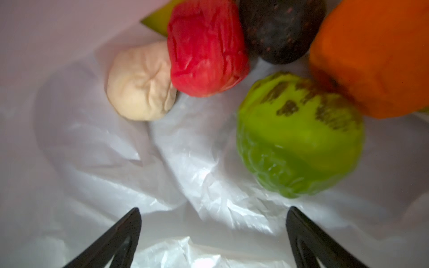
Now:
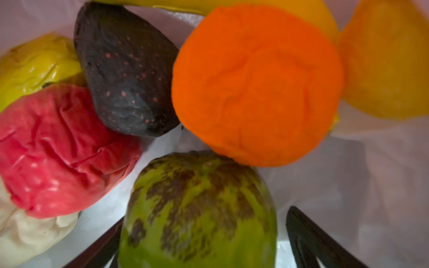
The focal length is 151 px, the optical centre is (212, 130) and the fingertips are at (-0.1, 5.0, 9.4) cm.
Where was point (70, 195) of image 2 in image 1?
[215, 73]
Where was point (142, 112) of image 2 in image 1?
[291, 30]
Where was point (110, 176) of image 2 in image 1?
[231, 78]
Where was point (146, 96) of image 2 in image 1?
[303, 18]
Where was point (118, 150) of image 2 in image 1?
[244, 61]
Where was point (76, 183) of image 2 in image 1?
[222, 66]
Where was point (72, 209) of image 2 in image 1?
[206, 87]
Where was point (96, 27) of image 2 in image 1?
out of view
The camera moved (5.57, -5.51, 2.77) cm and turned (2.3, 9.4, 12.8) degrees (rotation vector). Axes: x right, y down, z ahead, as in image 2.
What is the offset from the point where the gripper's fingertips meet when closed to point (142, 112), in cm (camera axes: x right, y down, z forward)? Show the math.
In image 1: (291, 30)
Lens distortion: small
With the camera's turn undone = (291, 30) rotated by (-2.3, -9.4, -12.8) degrees = (239, 33)
Shift in x = 239 - 142 = 97 px
Pixels from centre = 239 - 212 = 27 px
Depth = (focal length · move right - pixels from centre · move ahead) / shift = (151 · 5.57 - 27 · 2.77) / 97 = (841.07 - 74.79) / 97 = 766.28 / 97 = 7.9 cm
Right of the camera = (x - centre x) · depth / focal length = (142 - 212) · 7.9 / 151 = -3.7 cm
Down from the camera = (y - centre y) · depth / focal length = (112 - 130) · 7.9 / 151 = -0.9 cm
From the fingertips = (right, down, depth) - fingertips = (-3.7, -0.9, 7.9) - (-0.1, 5.0, 9.4) = (-3.6, -5.9, -1.5) cm
Between the fingers? no
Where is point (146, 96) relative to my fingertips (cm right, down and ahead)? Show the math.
In image 1: (303, 18)
Lens distortion: small
With the camera's turn undone = (303, 18) rotated by (-2.3, -9.4, -12.8) degrees = (247, 21)
Shift in x = 247 - 146 = 101 px
Pixels from centre = 247 - 212 = 35 px
Depth = (focal length · move right - pixels from centre · move ahead) / shift = (151 · 5.57 - 35 · 2.77) / 101 = (841.07 - 96.95) / 101 = 744.12 / 101 = 7.4 cm
Right of the camera ≈ -3.2 cm
Down from the camera ≈ -1.5 cm
From the fingertips = (right, down, depth) - fingertips = (-3.2, -1.5, 7.4) - (-0.1, 5.0, 9.4) = (-3.1, -6.5, -2.0) cm
Between the fingers? no
